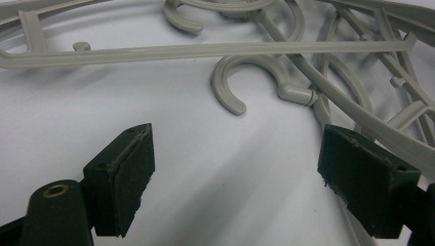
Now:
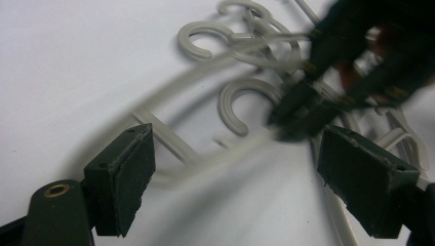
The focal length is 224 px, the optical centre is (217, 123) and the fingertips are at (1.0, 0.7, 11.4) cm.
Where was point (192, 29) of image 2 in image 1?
out of view
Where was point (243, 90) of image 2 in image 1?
[239, 65]
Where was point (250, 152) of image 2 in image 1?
[250, 136]
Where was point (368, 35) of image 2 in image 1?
out of view
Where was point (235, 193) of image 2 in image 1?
[233, 179]
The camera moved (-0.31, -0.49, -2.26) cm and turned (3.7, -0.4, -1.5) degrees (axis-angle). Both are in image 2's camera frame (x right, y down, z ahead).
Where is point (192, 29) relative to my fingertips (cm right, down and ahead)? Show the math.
Same point in image 1: out of view, so can't triangulate
Depth by eye ≈ 25.2 cm
Right of the camera ≈ -2.9 cm
Down from the camera ≈ -10.7 cm
From the fingertips = (right, down, depth) - fingertips = (-2.9, -10.7, 25.2) - (1.0, 0.7, 11.4) = (-3.9, -11.4, 13.8) cm
If I closed now, would that point be between the fingertips? no
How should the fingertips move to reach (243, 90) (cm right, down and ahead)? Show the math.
Same point in image 1: (239, 65)
Lens distortion: small
Without the rotation = (239, 65) rotated by (-3.7, 0.4, 1.5) degrees = (242, 81)
Shift in y = 81 - 90 = -9 px, too small to triangulate
Depth by eye ≈ 22.0 cm
Right of the camera = (x - centre x) * depth / focal length = (243 - 217) * 22.0 / 224 = 2.6 cm
Down from the camera = (y - centre y) * depth / focal length = (90 - 123) * 22.0 / 224 = -3.2 cm
From the fingertips = (right, down, depth) - fingertips = (2.6, -3.2, 22.0) - (1.0, 0.7, 11.4) = (1.6, -3.9, 10.6) cm
If I closed now, would that point be between the fingertips? no
